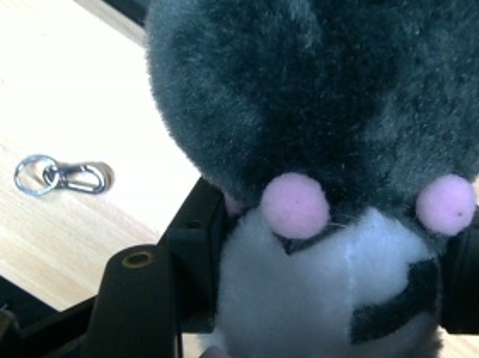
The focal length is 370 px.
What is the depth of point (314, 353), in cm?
7.0
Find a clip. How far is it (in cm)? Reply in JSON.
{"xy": [41, 176], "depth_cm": 28.0}
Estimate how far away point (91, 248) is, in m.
0.288
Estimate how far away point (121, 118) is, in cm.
26.9
